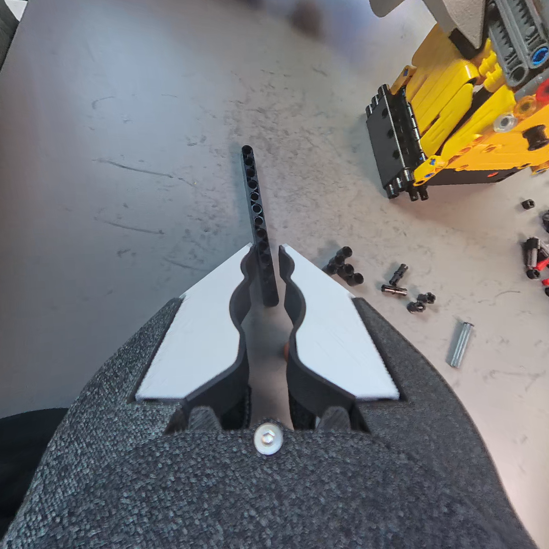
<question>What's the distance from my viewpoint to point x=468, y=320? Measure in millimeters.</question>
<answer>Around 176 millimeters.</answer>
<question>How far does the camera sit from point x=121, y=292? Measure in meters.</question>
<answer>Estimated at 0.138 meters.</answer>
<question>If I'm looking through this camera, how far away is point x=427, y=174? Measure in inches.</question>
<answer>Roughly 6.3 inches.</answer>
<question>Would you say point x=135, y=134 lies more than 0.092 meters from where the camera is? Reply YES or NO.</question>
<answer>YES.</answer>
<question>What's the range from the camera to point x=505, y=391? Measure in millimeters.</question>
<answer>That's 170 millimeters.</answer>
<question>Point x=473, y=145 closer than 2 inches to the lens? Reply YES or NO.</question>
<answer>NO.</answer>
